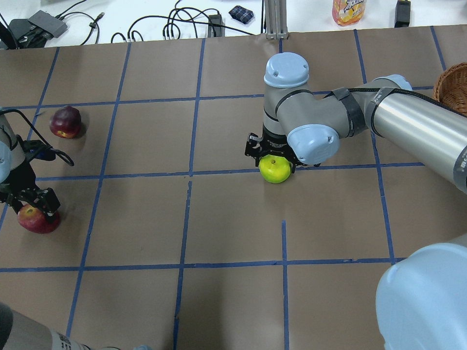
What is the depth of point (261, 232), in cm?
81.9
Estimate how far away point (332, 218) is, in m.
0.827
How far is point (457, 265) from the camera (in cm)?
22.3
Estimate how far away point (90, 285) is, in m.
0.789
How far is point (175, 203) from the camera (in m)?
0.865
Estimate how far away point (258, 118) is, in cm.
95.3
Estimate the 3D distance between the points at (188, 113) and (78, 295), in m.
0.534
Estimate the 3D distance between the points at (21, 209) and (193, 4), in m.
0.915
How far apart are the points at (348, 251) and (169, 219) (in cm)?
44.2
